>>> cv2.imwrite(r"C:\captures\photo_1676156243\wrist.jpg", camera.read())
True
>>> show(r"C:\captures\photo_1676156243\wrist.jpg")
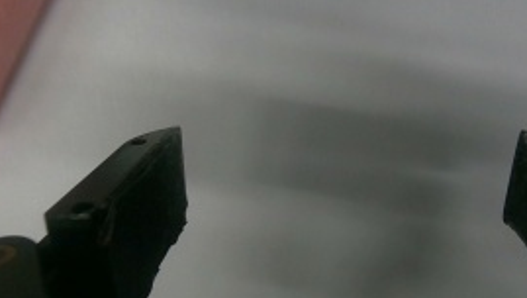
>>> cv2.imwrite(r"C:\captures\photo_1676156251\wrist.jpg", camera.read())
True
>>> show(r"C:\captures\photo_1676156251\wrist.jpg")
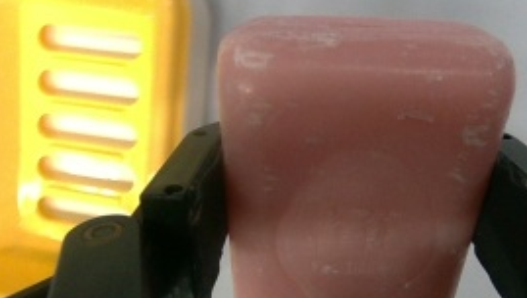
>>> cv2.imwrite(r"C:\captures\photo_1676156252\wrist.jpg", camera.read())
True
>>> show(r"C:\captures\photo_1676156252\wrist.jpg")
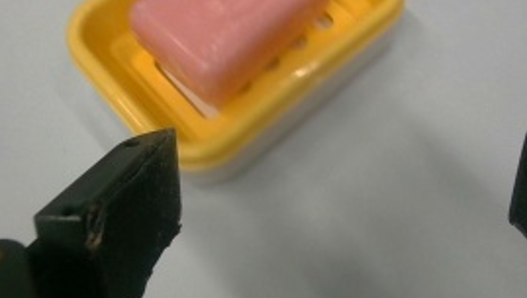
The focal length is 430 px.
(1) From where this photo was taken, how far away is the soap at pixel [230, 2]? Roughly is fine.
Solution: The camera is 171 millimeters from the soap at pixel [230, 2].
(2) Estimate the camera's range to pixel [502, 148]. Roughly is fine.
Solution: I'd say 185 millimeters.
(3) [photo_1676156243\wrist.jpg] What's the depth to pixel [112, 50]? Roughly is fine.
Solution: The depth is 140 millimeters.
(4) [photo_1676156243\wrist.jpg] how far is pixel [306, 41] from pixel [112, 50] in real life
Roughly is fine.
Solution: It comes to 62 millimeters.
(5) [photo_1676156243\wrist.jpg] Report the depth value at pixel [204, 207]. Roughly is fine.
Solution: I'd say 137 millimeters.
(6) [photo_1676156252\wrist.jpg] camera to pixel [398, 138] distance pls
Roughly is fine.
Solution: I'd estimate 190 millimeters.
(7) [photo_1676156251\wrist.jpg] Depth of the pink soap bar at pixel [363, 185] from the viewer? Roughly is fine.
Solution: The depth is 72 millimeters.
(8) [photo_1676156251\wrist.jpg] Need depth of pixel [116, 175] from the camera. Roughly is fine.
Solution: 175 millimeters, roughly.
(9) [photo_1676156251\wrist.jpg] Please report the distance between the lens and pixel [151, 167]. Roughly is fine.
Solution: About 142 millimeters from the camera.
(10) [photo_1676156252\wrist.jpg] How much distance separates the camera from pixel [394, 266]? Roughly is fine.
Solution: Depth: 171 millimeters.
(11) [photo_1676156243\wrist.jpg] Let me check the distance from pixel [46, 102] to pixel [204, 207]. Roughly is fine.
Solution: About 61 millimeters.
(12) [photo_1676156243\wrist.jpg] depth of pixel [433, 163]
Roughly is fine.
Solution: Around 128 millimeters.
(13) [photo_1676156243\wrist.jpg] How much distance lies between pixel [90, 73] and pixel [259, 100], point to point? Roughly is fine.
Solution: Close to 55 millimeters.
